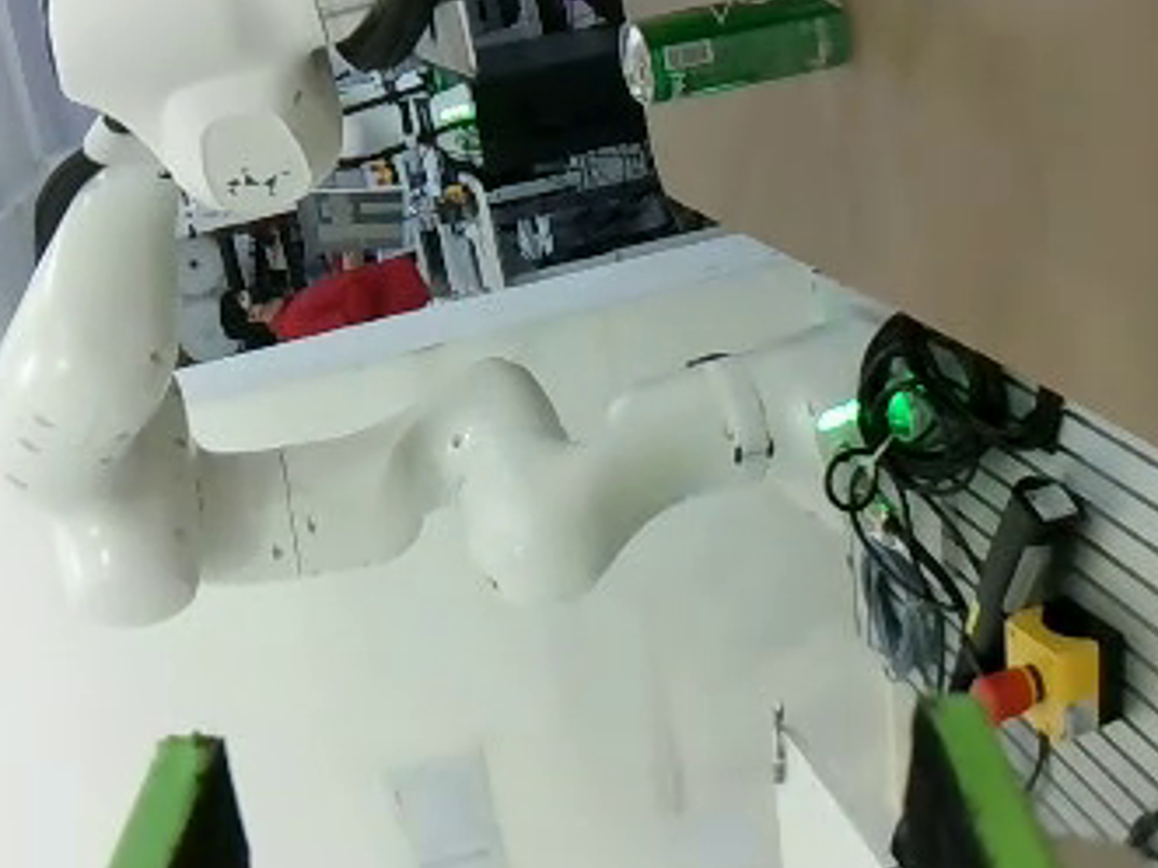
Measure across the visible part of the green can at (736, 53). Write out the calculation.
Physical span ≈ 5.2 cm
Edges: (726, 1), (743, 87)
Span in the image = √((743 − 726)² + (87 − 1)²) = 88 px
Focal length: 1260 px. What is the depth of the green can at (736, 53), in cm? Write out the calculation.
Distance = focal length × physical span ÷ span in the image = 1260 × 5.2 ÷ 88 = 74.5 cm
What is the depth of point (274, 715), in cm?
213.7
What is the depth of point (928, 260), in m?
0.705
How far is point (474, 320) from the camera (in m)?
2.133
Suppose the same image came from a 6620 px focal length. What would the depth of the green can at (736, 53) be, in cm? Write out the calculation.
Distance = focal length × physical span ÷ span in the image = 6620 × 5.2 ÷ 88 = 391.2 cm
